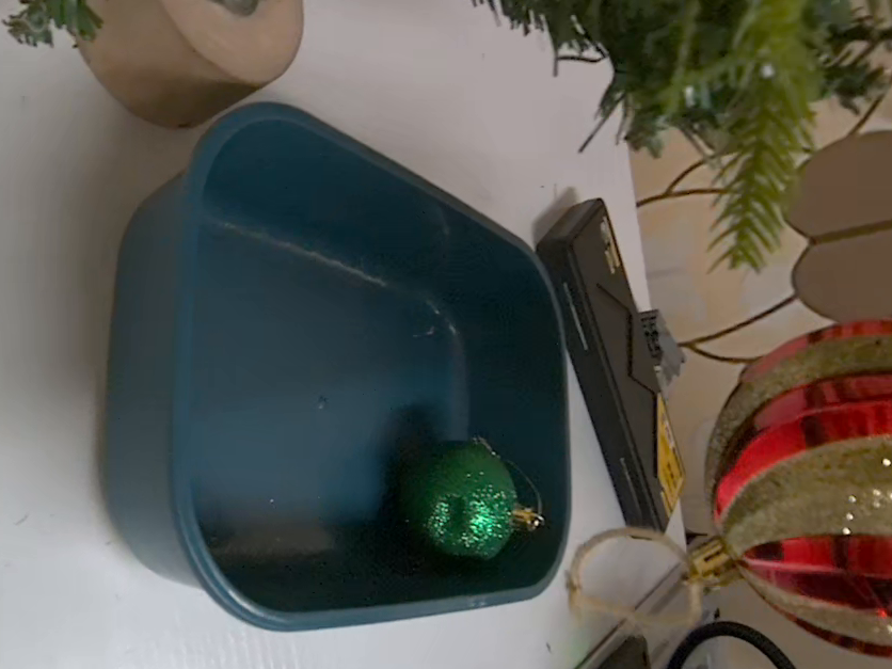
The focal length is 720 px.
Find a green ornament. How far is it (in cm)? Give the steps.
Position in the image: (462, 508)
Endpoints: (414, 532), (510, 473)
Size in pixels = √((510 - 414)² + (532 - 473)²) = 113 px
Actual size ≈ 5.2 cm
Distance = focal length · actual size / size in pixels = 720 · 5.2 / 113 = 33.1 cm
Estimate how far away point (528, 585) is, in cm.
33.0
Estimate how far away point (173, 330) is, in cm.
20.5
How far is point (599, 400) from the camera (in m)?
0.54
